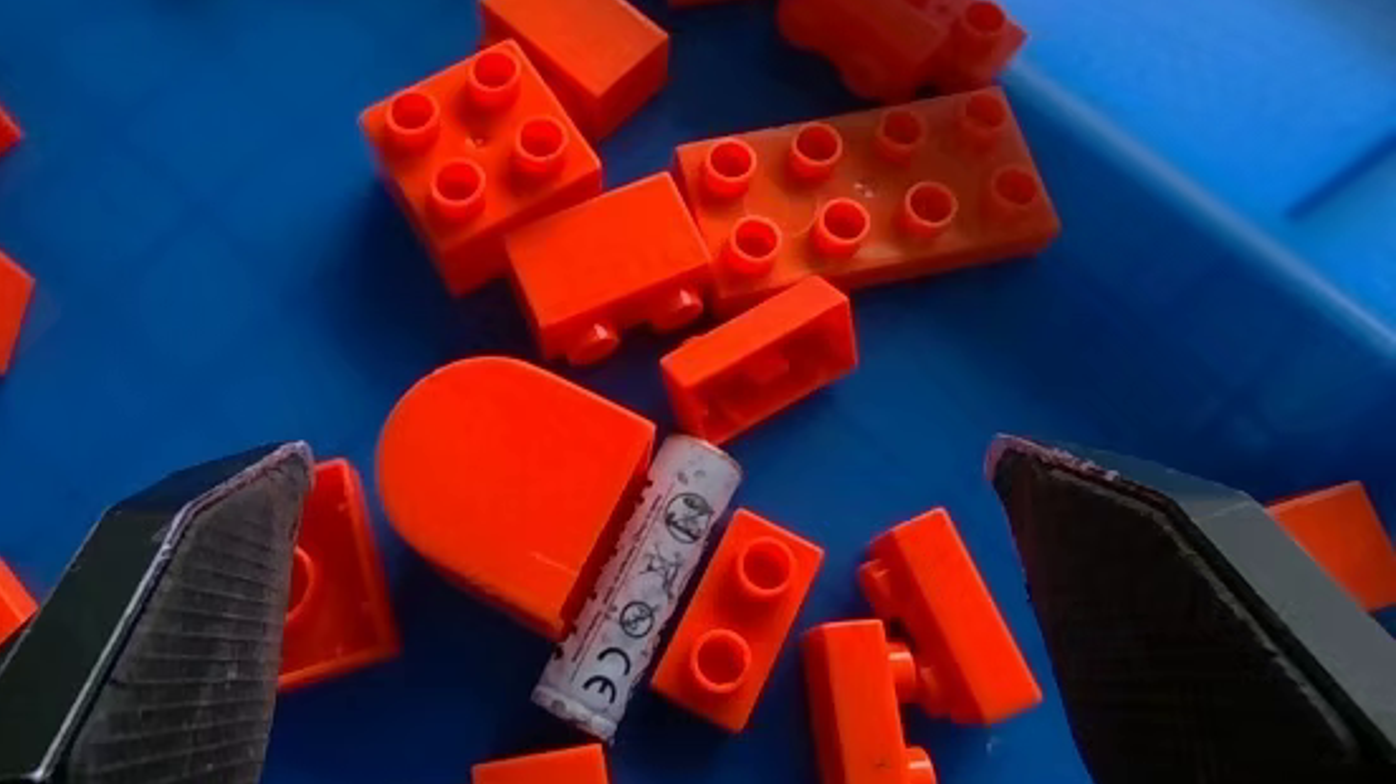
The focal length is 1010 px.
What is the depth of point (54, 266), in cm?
17.3
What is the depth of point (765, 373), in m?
0.159
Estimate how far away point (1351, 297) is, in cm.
16.5
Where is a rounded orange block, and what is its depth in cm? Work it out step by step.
Pixel: (512, 469)
Opposite edges: (385, 423), (614, 537)
Size in pixels = √((614 − 385)² + (537 − 423)²) = 256 px
Physical size ≈ 3.4 cm
Depth = focal length × physical size ÷ size in pixels = 1010 × 3.4 ÷ 256 = 13.4 cm
